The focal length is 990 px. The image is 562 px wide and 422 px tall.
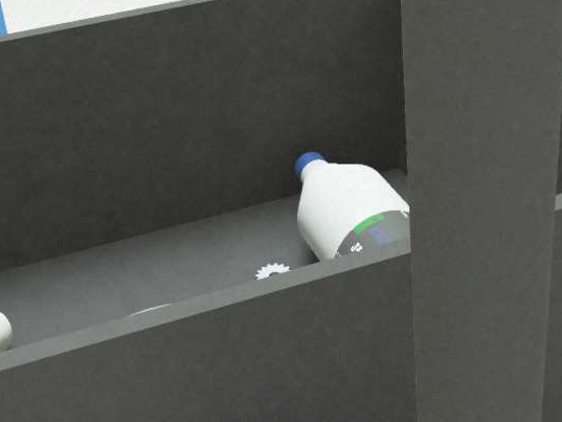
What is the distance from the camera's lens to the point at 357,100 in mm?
949

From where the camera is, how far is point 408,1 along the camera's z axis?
1.026 ft

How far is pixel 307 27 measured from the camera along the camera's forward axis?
888 mm

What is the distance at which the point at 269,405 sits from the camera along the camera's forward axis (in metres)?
0.556

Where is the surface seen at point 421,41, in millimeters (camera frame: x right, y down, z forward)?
(44, -54, 313)

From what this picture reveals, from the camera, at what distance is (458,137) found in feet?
1.064

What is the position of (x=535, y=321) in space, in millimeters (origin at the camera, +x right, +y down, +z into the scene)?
(97, 42, 377)

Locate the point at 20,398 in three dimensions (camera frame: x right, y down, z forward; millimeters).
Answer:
(-127, 92, 489)

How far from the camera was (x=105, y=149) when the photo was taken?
877 millimetres

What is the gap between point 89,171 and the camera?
34.74 inches

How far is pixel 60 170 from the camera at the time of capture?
2.858ft

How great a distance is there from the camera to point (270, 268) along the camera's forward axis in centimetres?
86.4
